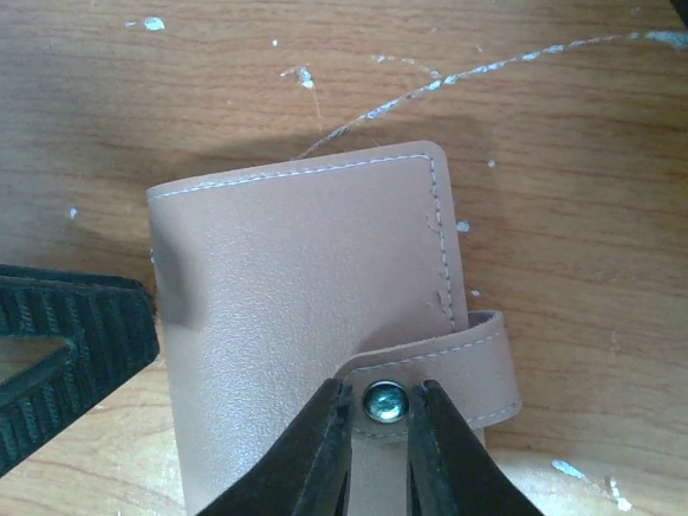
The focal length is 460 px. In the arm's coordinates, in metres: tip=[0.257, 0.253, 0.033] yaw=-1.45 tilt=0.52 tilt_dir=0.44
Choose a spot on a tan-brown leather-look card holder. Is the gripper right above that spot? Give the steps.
Tan-brown leather-look card holder: pixel (305, 272)
Where the gripper would land: (385, 399)
Gap right in the picture ≈ -0.018 m
Gap up in the picture ≈ 0.025 m
Picture right, in the arm's axes = (cos(yaw), sin(yaw)) = (cos(-1.45), sin(-1.45)) = (0.121, -0.993)
Picture up, in the arm's axes = (-sin(yaw), cos(yaw)) = (0.993, 0.121)
Move = gap right * picture right + gap up * picture up = -0.018 * (0.121, -0.993) + 0.025 * (0.993, 0.121) = (0.023, 0.021) m
Target = tip + move = (0.257, 0.253) + (0.023, 0.021) = (0.280, 0.274) m
Distance to move = sqrt(0.023^2 + 0.021^2) = 0.031 m
Lined up (within 0.02 m)? 0.031 >= 0.02, so no
